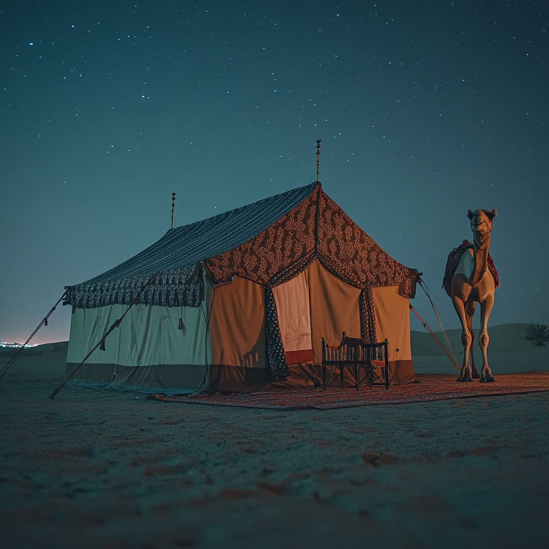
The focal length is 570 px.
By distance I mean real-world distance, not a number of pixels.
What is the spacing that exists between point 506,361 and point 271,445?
16916mm

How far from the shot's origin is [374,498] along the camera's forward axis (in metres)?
2.20

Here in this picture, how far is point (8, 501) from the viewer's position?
2225mm

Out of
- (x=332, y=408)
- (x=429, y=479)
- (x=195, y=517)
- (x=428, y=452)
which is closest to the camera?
(x=195, y=517)

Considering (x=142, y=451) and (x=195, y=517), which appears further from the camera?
(x=142, y=451)

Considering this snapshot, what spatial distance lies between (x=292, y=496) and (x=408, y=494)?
1.51 feet

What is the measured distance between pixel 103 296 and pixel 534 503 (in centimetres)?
857

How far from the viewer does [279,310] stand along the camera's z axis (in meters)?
8.59

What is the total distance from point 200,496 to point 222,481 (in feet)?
0.84

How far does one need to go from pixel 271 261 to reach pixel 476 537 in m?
6.87

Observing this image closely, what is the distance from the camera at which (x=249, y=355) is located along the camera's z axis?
8117mm

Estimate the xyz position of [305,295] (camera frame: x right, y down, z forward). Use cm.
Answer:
(49, 33, 897)

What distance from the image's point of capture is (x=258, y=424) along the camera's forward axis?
172 inches

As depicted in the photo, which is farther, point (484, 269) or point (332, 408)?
point (484, 269)

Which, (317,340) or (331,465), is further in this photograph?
(317,340)

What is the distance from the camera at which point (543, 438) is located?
3.43 meters

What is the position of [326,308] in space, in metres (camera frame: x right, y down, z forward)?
(0.84, 0.55, 9.20)

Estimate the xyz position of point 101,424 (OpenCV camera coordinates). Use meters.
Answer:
(-1.35, 1.17, 4.44)

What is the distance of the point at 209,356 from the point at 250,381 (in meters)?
0.73

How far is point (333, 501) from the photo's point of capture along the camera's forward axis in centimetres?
216

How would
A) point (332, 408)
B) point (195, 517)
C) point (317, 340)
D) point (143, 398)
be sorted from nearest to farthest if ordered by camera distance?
point (195, 517) < point (332, 408) < point (143, 398) < point (317, 340)

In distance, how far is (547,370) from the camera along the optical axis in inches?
518

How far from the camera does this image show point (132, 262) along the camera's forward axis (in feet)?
36.5
